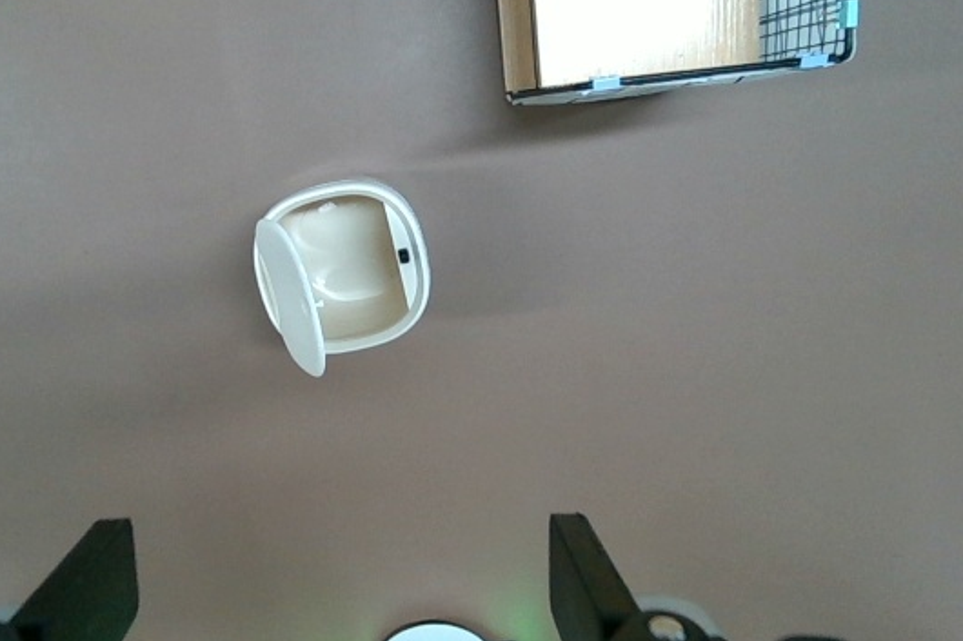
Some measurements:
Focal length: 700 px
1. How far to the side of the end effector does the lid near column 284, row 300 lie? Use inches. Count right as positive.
-3.1
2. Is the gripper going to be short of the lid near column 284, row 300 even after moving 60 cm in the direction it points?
No
